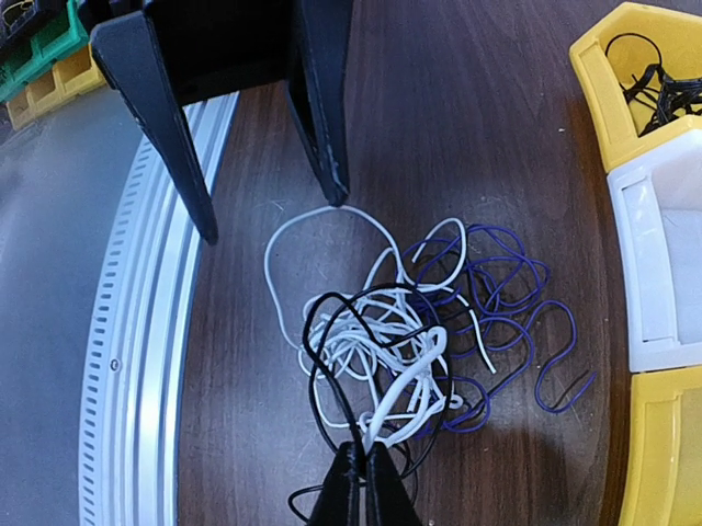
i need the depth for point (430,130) Point (430,130) sits about 26.7 cm away.
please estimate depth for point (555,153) It's roughly 23.4 cm from the lens.
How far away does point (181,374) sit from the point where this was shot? Its depth is about 25.3 cm.
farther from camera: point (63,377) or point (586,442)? Point (63,377) is more distant.
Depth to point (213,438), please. I'd estimate 22.9 cm.
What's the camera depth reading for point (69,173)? About 40.0 cm from the camera.
